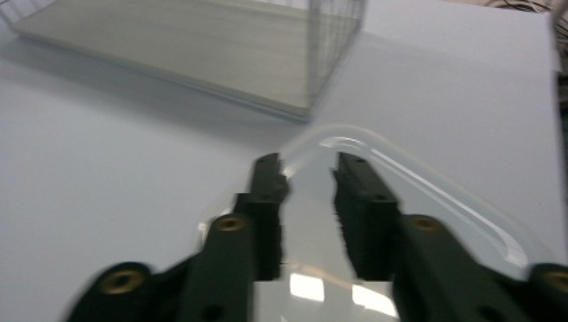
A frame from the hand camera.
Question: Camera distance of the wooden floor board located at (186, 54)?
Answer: Approx. 11.7 inches.

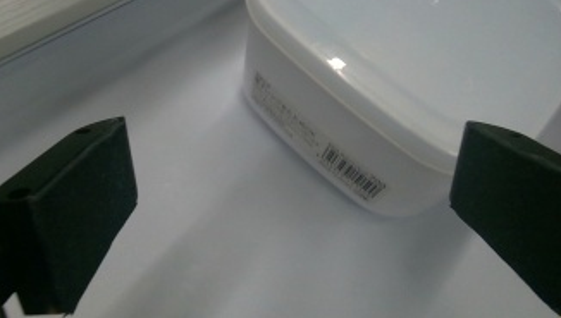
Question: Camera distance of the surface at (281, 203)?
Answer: Approx. 6.4 inches.

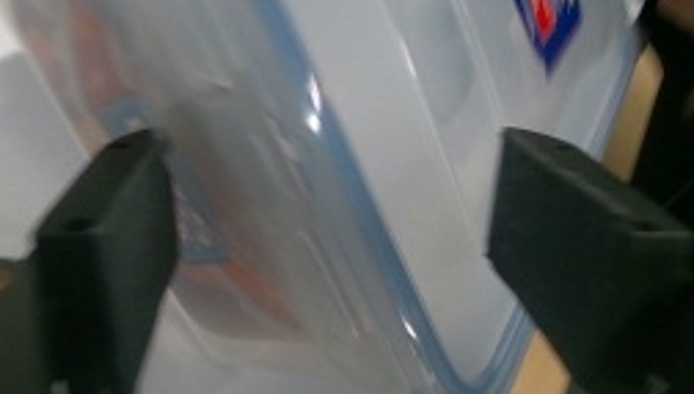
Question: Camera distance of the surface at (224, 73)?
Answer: Approx. 3.9 inches.

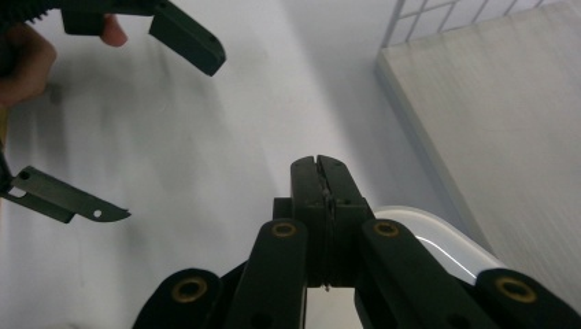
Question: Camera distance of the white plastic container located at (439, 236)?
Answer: Approx. 6.2 inches.

